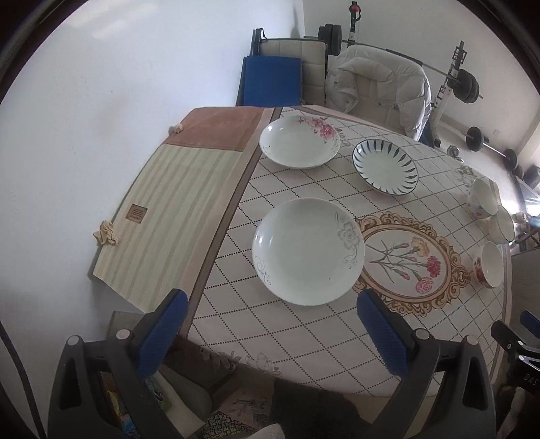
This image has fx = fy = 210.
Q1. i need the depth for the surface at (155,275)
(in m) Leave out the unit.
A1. 0.412

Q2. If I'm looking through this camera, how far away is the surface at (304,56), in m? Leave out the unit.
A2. 0.809

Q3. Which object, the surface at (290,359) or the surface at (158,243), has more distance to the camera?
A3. surface at (158,243)

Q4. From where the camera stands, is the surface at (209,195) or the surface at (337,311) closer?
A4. surface at (337,311)

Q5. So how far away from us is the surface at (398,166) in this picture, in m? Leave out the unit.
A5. 0.448

